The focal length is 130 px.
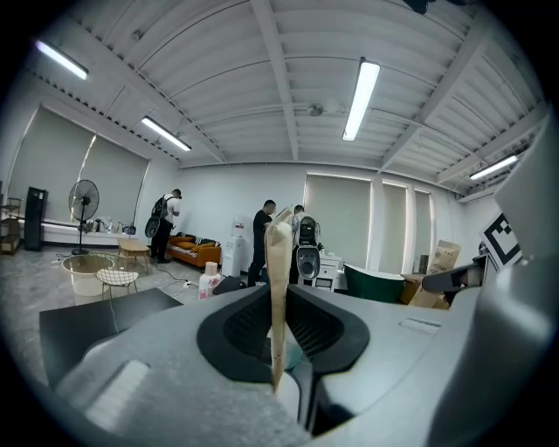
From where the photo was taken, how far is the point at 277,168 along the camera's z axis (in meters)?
3.203

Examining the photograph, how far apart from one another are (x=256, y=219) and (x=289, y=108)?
6.061 feet

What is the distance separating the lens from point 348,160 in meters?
2.591

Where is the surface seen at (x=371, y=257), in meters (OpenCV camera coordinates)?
(2.039, 0.800, 2.486)

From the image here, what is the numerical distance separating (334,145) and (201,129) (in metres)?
2.805

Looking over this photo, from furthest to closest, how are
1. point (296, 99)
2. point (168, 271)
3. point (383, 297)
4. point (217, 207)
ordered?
point (217, 207), point (168, 271), point (383, 297), point (296, 99)

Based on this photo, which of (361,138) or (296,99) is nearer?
(296,99)

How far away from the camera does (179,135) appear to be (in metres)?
2.359

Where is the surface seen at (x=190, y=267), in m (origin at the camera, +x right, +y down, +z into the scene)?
(-1.969, 1.042, 2.573)

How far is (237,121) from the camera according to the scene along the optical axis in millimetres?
2044

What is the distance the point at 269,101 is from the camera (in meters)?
1.579

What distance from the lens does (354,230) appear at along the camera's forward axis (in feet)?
9.060

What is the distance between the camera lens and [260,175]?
326.3cm

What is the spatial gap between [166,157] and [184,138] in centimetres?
153.5

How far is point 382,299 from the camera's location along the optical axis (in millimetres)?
1777

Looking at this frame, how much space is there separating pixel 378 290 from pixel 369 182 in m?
2.438

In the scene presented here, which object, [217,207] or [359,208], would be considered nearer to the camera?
[359,208]
